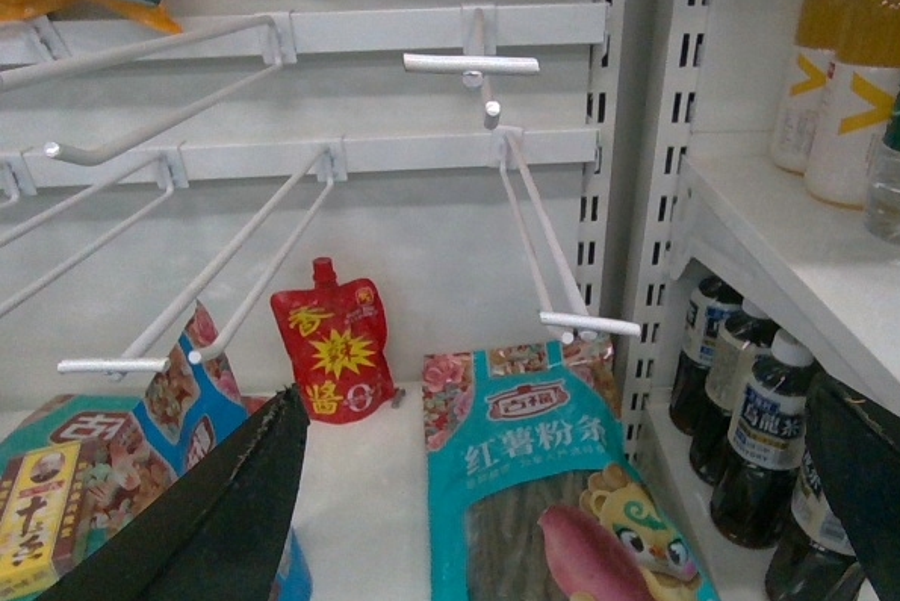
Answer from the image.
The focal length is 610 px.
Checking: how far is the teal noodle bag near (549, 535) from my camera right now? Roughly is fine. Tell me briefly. Around 43 cm.
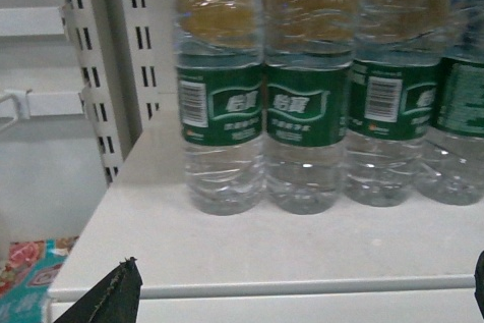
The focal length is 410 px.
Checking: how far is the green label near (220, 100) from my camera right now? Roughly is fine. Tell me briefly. Around 27 cm.
